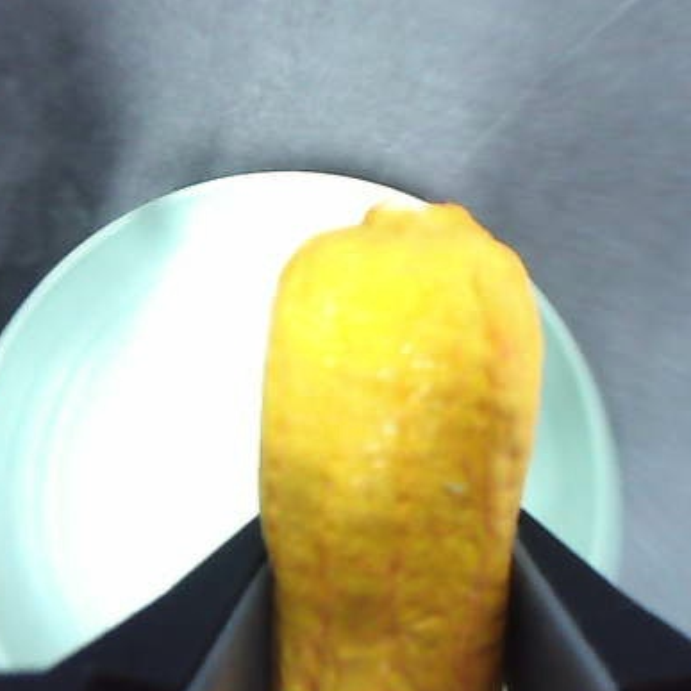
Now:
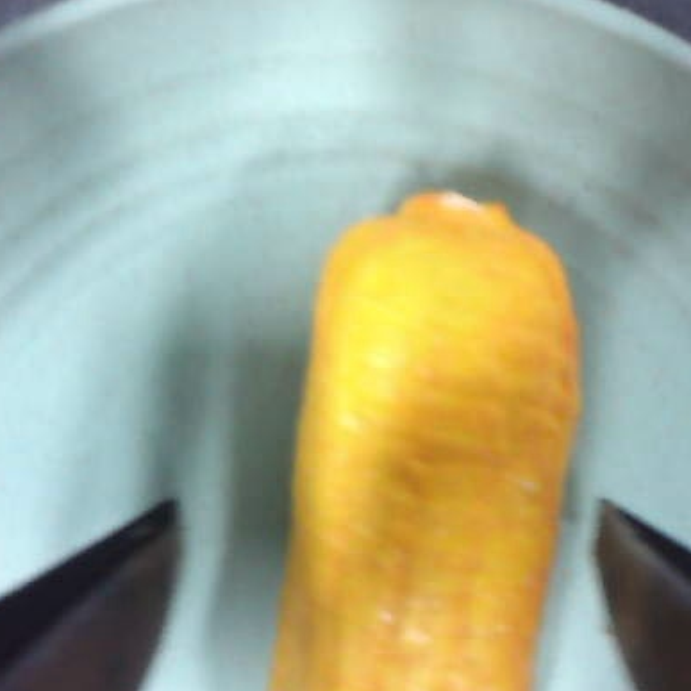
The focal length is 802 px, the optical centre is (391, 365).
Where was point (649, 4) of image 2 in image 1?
[452, 194]
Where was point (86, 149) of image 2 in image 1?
[180, 256]
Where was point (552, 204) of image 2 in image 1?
hidden
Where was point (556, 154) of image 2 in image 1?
hidden
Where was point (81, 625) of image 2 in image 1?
on the gripper
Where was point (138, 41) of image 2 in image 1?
[211, 209]
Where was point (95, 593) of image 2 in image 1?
on the gripper
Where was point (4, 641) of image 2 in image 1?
on the gripper
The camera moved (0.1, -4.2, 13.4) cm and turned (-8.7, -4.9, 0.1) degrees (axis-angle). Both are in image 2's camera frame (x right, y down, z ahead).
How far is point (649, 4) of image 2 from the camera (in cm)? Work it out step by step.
Match in image 1: (452, 194)
Lens distortion: small
Without the rotation = (452, 194) rotated by (8.7, 4.9, -0.1) degrees = (526, 59)
Parallax in x = 526 - 649 = -123 px
Pixels from centre = 526 - 391 = 135 px
Depth = (focal length × move right - pixels from centre × move ahead) / parallax = (802 × 0.1 - 135 × 13.4) / (-123) = (80.2 - 1809) / (-123) = -1728.8 / (-123) = 14.1 cm
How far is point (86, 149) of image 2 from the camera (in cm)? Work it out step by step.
Match in image 1: (180, 256)
Lens distortion: small
Without the rotation = (180, 256) rotated by (8.7, 4.9, -0.1) degrees = (246, 132)
Parallax in x = 246 - 86 = 160 px
Pixels from centre = 246 - 391 = -145 px
Depth = (focal length × move right - pixels from centre × move ahead) / parallax = (802 × 0.1 - (-145) × 13.4) / 160 = (80.2 - (-1943)) / 160 = 2023.2 / 160 = 12.6 cm
